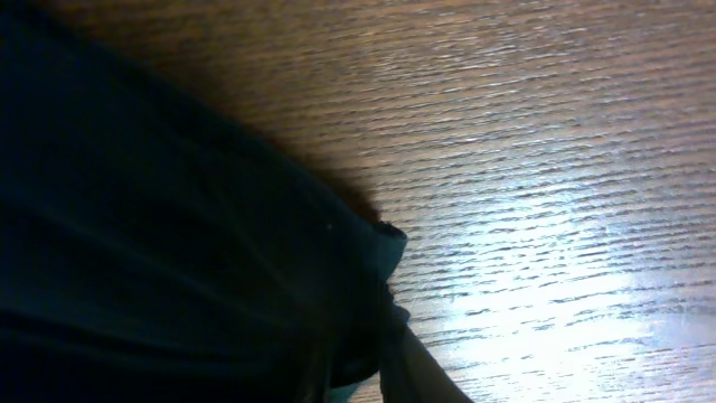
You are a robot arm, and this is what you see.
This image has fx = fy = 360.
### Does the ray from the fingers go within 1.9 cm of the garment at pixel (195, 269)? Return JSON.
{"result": false}

